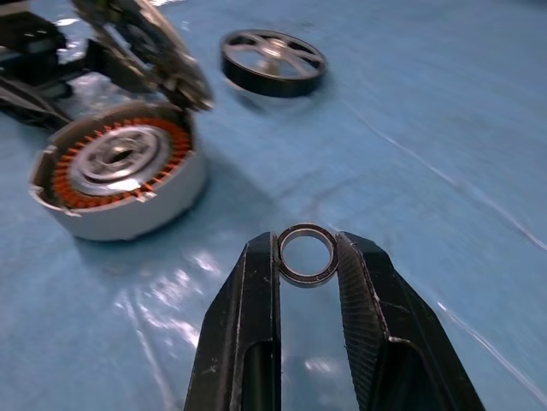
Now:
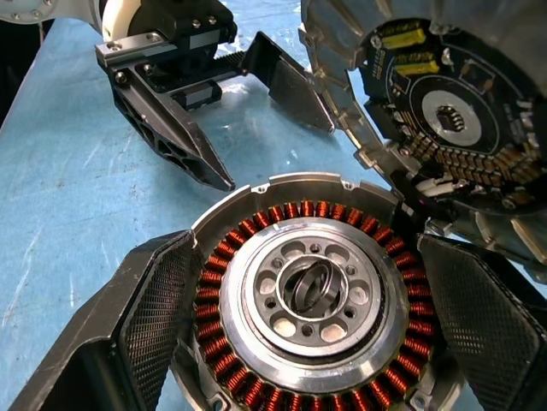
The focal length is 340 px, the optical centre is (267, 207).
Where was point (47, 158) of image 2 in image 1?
out of view
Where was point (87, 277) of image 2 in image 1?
out of view
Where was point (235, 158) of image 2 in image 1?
hidden
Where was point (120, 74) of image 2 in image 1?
out of view
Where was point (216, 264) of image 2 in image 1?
[61, 159]
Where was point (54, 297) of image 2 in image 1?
out of view
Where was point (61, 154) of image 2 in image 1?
out of view
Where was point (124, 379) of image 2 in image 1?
on the gripper
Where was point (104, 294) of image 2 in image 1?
on the gripper
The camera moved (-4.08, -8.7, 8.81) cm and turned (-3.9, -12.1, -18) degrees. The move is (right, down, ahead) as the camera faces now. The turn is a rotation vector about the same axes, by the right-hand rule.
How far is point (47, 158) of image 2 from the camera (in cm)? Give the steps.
Match in image 1: out of view, so can't triangulate
Estimated depth ≈ 20.2 cm
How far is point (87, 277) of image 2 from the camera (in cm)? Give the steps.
Match in image 1: out of view, so can't triangulate
Estimated depth ≈ 14.8 cm
